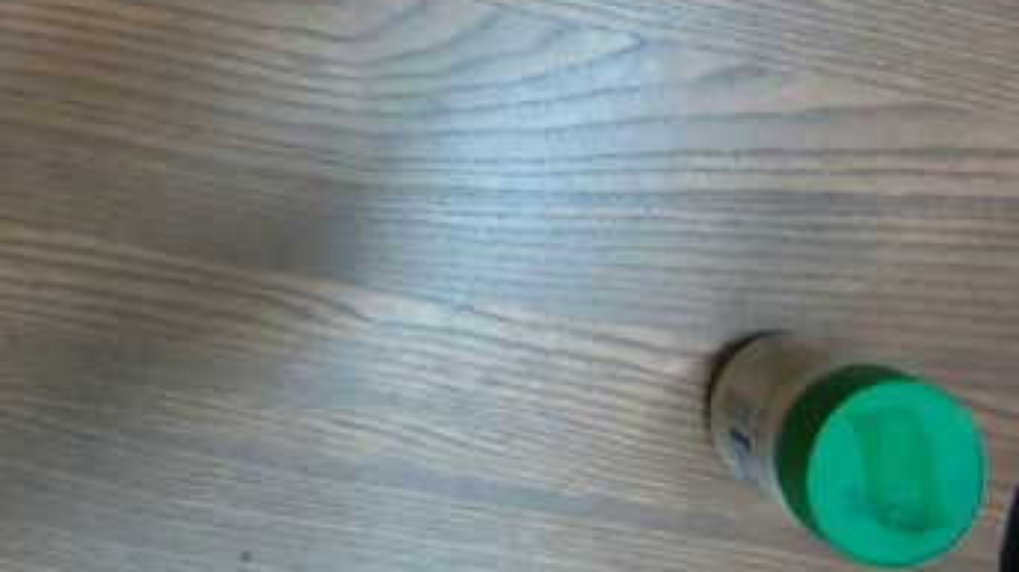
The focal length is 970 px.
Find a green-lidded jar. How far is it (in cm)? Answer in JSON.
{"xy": [854, 440], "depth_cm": 32.5}
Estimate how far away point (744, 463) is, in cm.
37.0
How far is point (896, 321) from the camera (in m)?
0.414
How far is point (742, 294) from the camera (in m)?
0.407
